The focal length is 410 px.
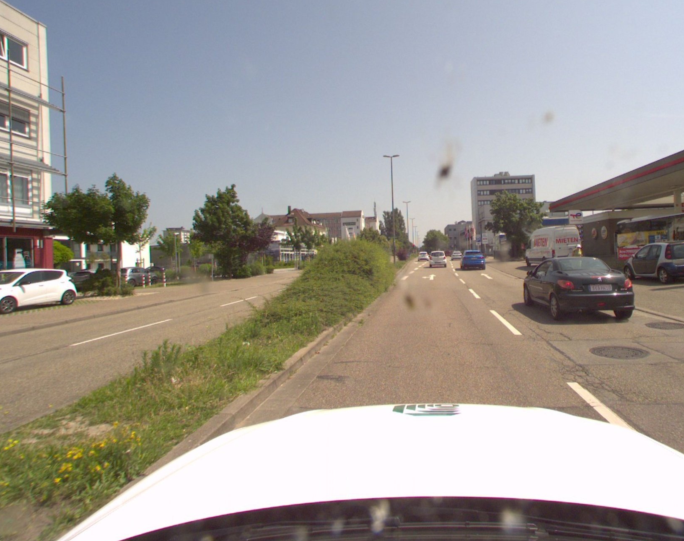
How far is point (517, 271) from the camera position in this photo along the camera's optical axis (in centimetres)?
2488

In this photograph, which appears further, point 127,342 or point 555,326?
point 127,342

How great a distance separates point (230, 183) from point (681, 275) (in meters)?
29.2

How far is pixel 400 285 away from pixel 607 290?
12.1 metres

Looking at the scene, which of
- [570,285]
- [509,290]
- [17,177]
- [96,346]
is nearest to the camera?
[570,285]

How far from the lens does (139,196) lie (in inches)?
863

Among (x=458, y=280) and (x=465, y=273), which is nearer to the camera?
(x=458, y=280)

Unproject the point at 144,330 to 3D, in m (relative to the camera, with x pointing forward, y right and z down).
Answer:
(10.80, -4.48, 1.36)

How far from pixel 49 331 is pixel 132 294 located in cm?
1049

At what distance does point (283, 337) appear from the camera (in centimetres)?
672

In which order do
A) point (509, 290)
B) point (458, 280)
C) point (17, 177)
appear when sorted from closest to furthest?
point (509, 290)
point (458, 280)
point (17, 177)

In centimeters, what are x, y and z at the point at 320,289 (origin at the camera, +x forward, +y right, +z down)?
(929, -37, 40)

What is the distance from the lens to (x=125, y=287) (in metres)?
22.9

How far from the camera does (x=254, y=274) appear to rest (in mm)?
36600

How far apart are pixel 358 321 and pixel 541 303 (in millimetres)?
4611

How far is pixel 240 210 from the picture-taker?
34.5 metres

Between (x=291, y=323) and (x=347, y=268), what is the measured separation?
4986 millimetres

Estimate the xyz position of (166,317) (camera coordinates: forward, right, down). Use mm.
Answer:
(13249, -4925, 1322)

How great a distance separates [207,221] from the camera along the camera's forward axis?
31168 millimetres

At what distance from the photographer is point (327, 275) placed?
10784mm

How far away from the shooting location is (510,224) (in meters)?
43.6

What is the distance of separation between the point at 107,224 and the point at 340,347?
58.7 ft

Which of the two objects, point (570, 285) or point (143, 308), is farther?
point (143, 308)
